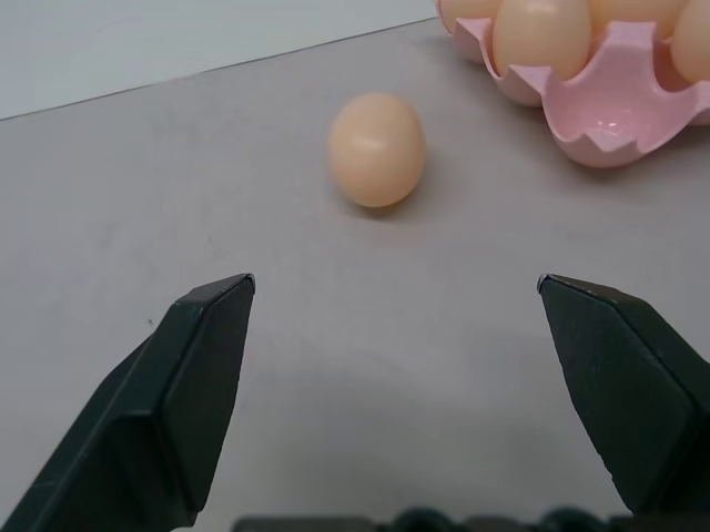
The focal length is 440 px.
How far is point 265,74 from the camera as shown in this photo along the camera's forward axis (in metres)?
0.244

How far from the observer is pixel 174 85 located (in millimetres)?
246

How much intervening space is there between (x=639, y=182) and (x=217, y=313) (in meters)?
0.167

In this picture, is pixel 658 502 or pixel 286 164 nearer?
pixel 658 502

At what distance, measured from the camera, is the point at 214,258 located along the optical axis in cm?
16.8

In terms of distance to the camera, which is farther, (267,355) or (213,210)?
(213,210)

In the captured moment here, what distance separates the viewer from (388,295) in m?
0.150

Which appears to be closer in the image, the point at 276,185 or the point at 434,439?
the point at 434,439

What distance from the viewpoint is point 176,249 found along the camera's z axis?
0.567 feet

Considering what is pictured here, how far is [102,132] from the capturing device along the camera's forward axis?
0.738ft

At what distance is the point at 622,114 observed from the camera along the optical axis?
172mm

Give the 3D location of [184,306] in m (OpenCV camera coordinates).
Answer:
(-0.030, 0.007, 0.076)

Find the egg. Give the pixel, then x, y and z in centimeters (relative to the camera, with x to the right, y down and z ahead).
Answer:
(377, 147), at (0.8, -4.3, 15.5)

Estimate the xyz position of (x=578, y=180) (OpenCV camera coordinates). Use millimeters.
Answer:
(89, -35, 171)

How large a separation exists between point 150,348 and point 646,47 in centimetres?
19.9

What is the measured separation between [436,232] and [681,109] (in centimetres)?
9.9

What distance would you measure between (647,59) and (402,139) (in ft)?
0.336

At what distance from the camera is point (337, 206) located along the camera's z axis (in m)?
0.177
